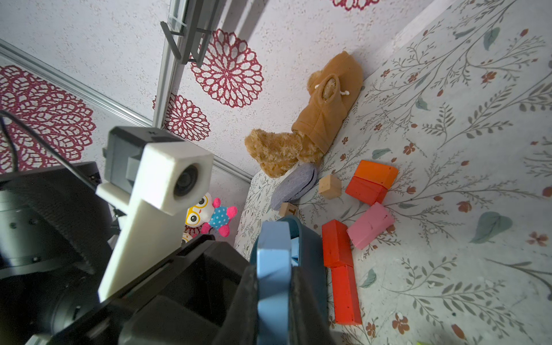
- Which direction and how far sideways to align the fingertips with the grey pouch at [297, 183]? In mm, please. Answer in JSON. Use signs: + is right.
- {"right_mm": 50}
- Along the approach direction, how far is the grey pouch at [297, 183] past the fingertips? In mm, please. Answer in JSON.
- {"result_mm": 308}
- What's the distance from the claw tips to the blue block at [267, 307]? In mm, please. Answer in JSON.
- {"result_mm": 18}
